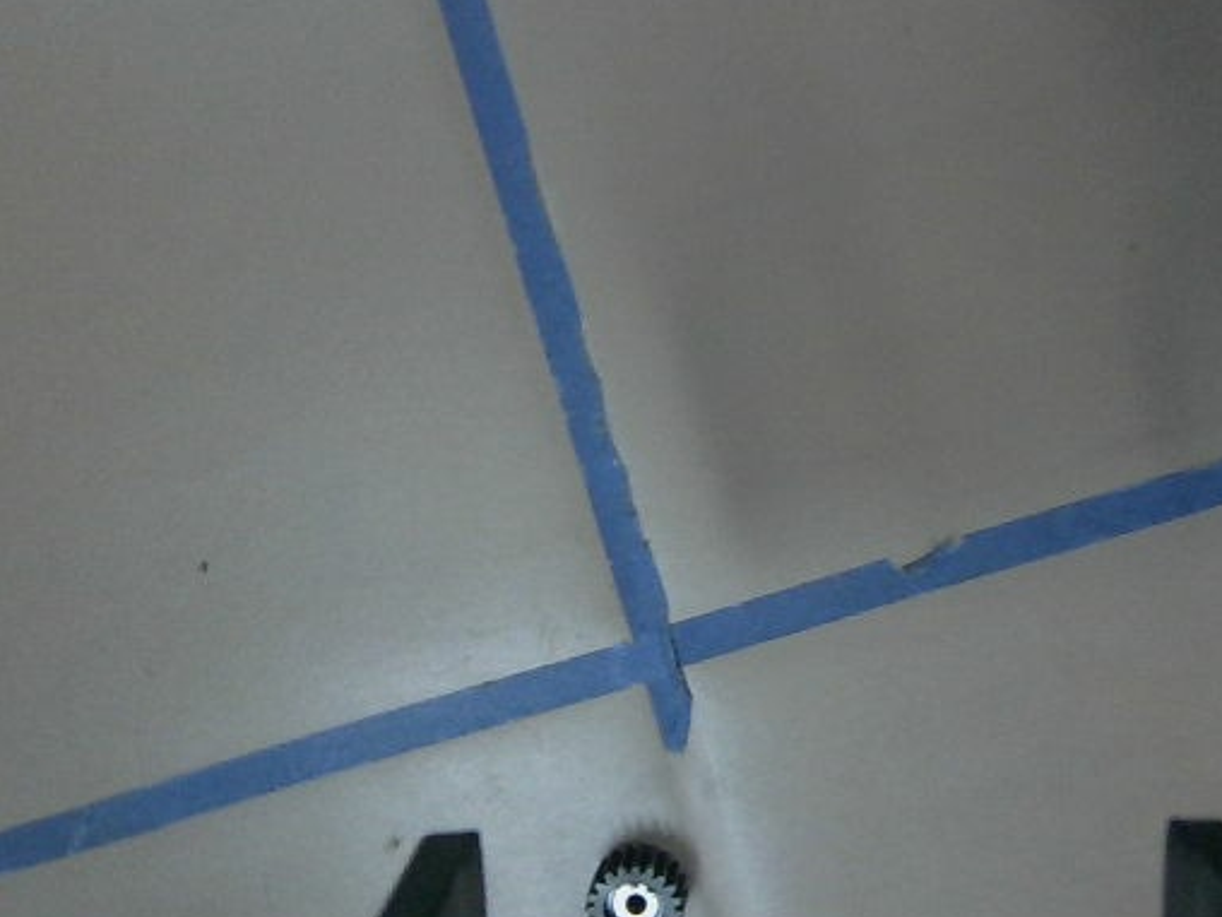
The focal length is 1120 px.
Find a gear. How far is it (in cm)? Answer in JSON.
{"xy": [636, 906], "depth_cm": 25.1}
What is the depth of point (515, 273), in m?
0.24
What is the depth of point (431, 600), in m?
0.25
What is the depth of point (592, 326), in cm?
24.5
